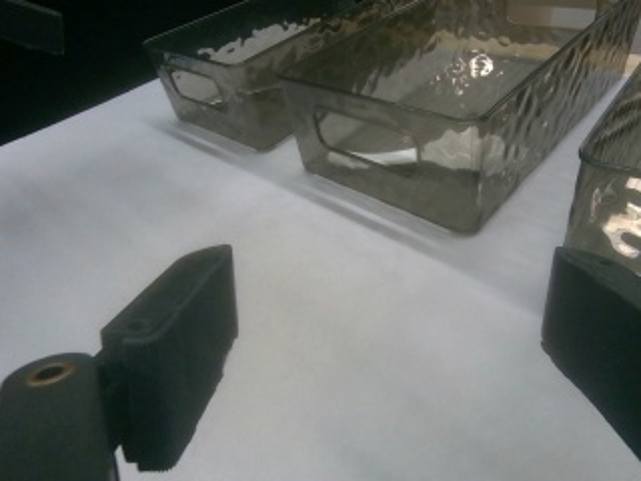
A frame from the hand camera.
Find the distance between the spot at pixel (547, 95) and the camera. Measure in centimeters. A rough figure will do. Tell me briefly.

Estimated at 25 cm.

Estimate the distance from the camera to the spot at pixel (225, 267). Measure in centimeters. A rough figure will do. Tell me briefly.

Looks like 9 cm.

Which is nearer to us in this shot, the spot at pixel (223, 439) or the spot at pixel (159, 317)? Tell me briefly.

Should be the spot at pixel (159, 317).

Can you tell how far the spot at pixel (163, 239) is from the camera? Measure in centimeters. A rough figure will do. Tell me briefly.

That's 31 cm.

